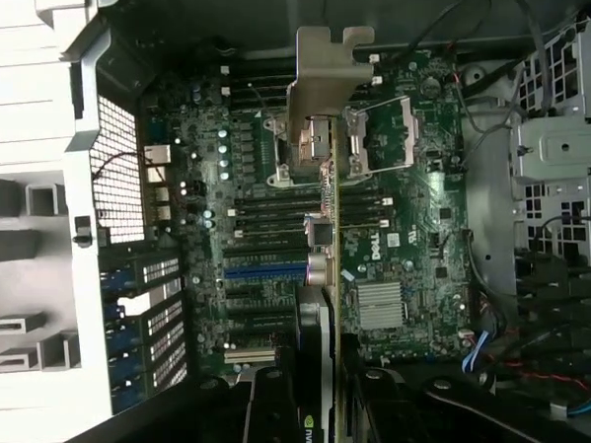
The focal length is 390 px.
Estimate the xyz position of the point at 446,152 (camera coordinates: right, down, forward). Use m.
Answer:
(0.148, -0.068, 0.381)

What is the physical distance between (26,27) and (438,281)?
501mm

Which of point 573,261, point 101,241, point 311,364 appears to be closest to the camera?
point 311,364

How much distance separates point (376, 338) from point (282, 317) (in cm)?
9.6

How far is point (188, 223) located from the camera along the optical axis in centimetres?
38.4

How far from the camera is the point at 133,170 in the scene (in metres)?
0.338

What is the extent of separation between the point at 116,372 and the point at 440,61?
39.1 cm

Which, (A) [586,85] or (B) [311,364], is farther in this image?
(A) [586,85]

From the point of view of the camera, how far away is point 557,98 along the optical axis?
0.333 m

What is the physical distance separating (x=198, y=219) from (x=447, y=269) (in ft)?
0.822

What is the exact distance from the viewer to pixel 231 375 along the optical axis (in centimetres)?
38.5

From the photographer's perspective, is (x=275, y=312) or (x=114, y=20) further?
(x=275, y=312)

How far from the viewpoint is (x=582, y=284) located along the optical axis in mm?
301

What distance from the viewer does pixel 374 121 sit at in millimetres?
383

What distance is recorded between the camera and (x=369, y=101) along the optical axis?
0.383 meters

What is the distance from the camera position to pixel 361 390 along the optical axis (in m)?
0.099

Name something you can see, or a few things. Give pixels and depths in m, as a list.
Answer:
- gpu (316,353): 0.133 m
- processor socket (380,136): 0.383 m
- motherboard (374,247): 0.383 m

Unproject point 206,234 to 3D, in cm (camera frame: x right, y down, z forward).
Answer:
(-8.8, 1.3, 38.6)
